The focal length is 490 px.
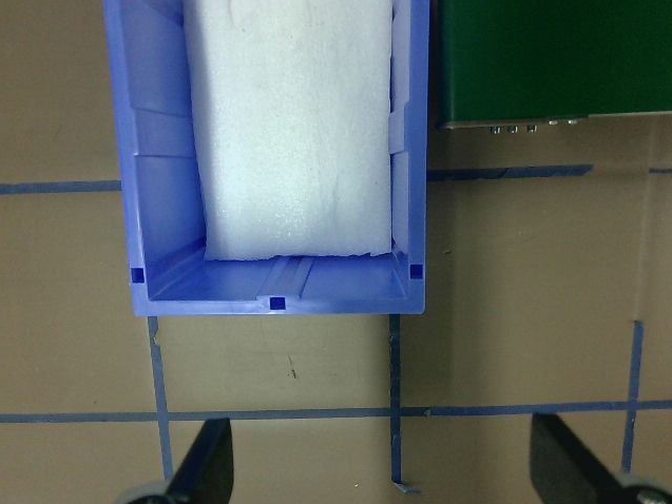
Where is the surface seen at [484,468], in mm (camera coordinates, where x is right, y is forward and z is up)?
(153, 501, -223)

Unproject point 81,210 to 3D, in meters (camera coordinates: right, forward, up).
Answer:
(-0.238, 0.459, 0.039)

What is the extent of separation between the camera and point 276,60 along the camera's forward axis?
398 millimetres

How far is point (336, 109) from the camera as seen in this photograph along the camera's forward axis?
40.4cm

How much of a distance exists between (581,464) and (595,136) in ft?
1.304

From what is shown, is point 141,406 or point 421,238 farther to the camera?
point 141,406

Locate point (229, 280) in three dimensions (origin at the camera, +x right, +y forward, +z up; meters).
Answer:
(-0.081, 0.375, -0.022)

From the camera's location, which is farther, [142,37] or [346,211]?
[346,211]

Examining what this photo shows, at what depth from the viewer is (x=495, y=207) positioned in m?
0.450

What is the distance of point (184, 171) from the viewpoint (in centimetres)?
39.3

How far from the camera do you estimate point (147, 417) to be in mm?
498

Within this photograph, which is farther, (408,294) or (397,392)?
(397,392)

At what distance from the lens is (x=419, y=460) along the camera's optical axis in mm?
501

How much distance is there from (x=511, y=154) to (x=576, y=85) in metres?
0.091

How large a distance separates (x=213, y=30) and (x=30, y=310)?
32.1 cm

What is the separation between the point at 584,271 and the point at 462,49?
0.243 meters

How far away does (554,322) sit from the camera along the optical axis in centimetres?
47.0

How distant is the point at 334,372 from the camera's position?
485mm

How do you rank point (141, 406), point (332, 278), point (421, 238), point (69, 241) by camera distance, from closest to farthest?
point (421, 238)
point (332, 278)
point (69, 241)
point (141, 406)

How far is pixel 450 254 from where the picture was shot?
459mm

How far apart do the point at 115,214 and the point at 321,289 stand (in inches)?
9.18

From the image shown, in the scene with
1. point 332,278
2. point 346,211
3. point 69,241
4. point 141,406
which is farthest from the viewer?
point 141,406

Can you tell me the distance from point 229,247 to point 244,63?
0.153 m
